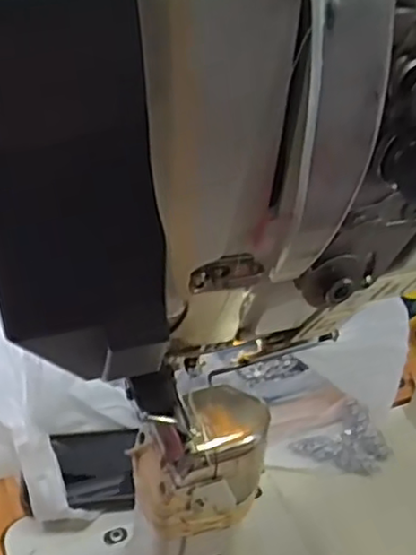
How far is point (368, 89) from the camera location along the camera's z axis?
195 millimetres

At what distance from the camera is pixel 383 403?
0.59m

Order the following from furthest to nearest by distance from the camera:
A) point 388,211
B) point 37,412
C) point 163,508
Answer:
point 37,412 → point 163,508 → point 388,211

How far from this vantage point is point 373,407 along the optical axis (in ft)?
1.95

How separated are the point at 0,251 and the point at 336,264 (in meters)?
0.12

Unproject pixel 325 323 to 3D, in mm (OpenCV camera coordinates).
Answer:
(57, 22, 321)

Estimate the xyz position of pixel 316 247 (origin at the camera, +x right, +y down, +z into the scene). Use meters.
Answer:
(0.036, -0.010, 0.227)

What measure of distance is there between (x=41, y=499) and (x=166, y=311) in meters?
0.29

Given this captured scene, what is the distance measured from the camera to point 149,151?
0.21m

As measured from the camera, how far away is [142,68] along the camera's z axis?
0.20 meters

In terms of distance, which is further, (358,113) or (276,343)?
(276,343)

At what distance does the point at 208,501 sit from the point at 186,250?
193 millimetres

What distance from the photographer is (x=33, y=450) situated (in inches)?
19.33

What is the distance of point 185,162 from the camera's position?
220 millimetres

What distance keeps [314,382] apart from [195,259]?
0.40 metres

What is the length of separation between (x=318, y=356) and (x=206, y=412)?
22.2 cm

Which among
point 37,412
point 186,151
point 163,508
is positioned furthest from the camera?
point 37,412

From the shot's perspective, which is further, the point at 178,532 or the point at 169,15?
the point at 178,532

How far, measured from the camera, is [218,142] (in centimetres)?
22.1

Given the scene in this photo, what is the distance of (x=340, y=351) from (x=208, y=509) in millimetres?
231

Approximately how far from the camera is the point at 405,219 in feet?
0.88

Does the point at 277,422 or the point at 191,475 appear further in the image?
the point at 277,422

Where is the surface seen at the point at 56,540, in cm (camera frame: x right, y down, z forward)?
(-11.5, 19.7, 49.3)
